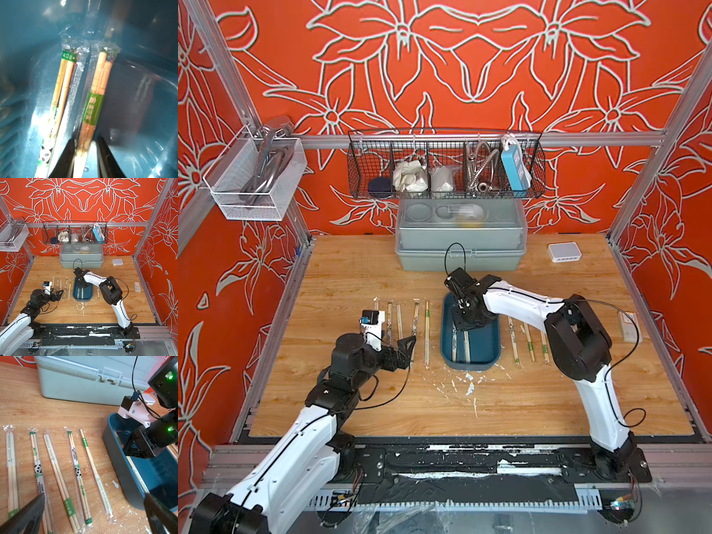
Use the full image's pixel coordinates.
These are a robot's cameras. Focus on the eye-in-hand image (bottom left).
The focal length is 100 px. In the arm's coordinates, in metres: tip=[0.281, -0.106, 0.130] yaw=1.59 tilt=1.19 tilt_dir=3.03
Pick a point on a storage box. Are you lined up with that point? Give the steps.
Storage box: at (129, 483)
Spot straight below the gripper: (73, 513)
Gap right in the image: about 0.101 m
Gap up in the image: about 0.046 m
Image right, in the arm's axes = (cos(yaw), sin(yaw)) = (cos(1.59), sin(1.59)) = (-0.019, 1.000)
Image up, in the arm's axes = (-sin(yaw), cos(yaw)) = (-1.000, -0.019)
Move = gap right * image right + gap up * image up = 0.101 * (-0.019, 1.000) + 0.046 * (-1.000, -0.019) = (-0.048, 0.100) m
Goal = tip + move = (0.281, -0.106) + (-0.048, 0.100) = (0.233, -0.006) m
Length of the move = sqrt((-0.048)^2 + 0.100^2) = 0.111 m
Lined up (within 0.02 m)? 0.111 >= 0.02, so no
